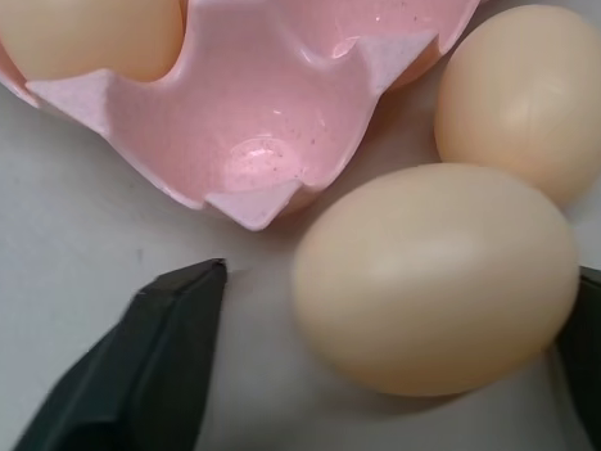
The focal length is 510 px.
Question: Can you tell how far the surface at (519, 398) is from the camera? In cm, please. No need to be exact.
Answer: 9

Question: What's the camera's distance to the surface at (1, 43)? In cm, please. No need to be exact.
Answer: 11

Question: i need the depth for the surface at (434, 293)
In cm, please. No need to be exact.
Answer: 7

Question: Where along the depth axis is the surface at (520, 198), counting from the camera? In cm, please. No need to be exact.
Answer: 8

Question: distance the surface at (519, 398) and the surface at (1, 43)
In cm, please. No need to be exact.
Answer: 12

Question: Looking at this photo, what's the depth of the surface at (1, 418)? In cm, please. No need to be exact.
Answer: 9

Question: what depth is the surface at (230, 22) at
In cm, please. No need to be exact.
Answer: 11

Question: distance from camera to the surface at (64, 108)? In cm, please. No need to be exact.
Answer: 9

